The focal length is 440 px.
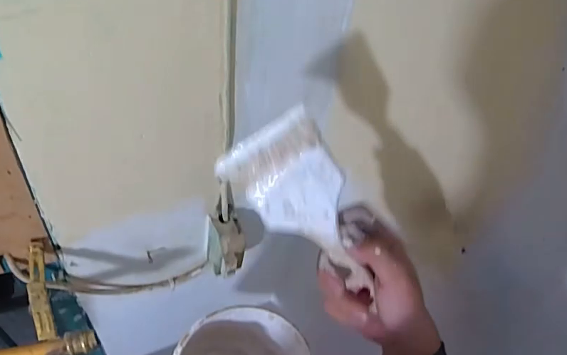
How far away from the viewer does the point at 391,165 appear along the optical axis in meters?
0.54

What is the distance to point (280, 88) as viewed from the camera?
1.795 ft

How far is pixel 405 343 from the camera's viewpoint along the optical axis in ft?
1.21

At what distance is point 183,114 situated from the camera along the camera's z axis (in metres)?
0.48

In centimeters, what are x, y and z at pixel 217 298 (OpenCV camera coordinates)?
(-11.9, 24.2, 85.0)

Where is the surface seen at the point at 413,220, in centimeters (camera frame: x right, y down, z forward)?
(16.5, 5.7, 53.3)

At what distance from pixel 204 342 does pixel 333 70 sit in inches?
18.20

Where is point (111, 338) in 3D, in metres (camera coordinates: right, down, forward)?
(-0.330, 0.347, 0.822)

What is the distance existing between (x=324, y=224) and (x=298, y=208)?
25mm

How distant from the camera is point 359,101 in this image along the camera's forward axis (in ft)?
1.83

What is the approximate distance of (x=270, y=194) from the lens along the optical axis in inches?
13.78

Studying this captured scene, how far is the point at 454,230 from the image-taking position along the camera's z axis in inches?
18.96

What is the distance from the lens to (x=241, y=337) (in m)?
0.69

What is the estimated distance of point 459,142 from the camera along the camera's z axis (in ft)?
1.44
